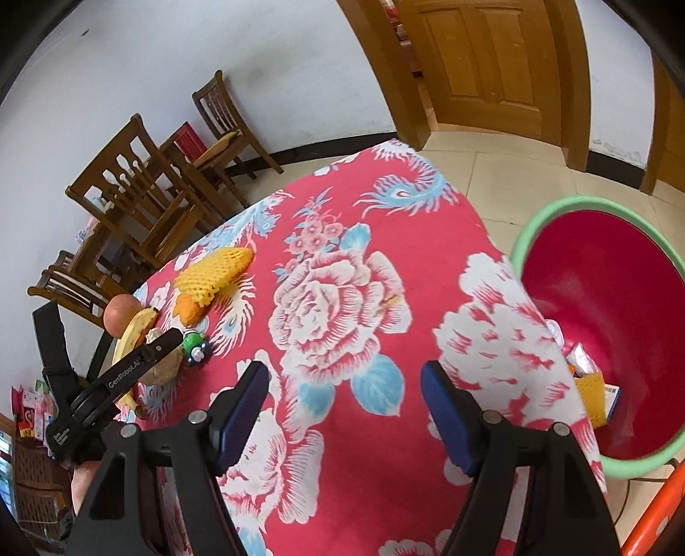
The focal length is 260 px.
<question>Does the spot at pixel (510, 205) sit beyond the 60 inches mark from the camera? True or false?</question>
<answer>false</answer>
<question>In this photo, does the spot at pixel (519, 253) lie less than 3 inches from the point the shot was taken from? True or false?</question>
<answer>false</answer>
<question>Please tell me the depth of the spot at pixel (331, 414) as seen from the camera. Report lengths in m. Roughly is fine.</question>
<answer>Estimated at 0.15 meters.</answer>
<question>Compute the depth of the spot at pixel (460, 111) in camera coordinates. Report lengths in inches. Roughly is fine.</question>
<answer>The depth is 44 inches.</answer>
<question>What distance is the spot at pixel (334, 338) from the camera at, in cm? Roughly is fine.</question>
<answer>Around 18 centimeters.</answer>
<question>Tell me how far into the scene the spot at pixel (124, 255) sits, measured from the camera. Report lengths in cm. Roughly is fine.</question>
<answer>Approximately 134 centimeters.</answer>
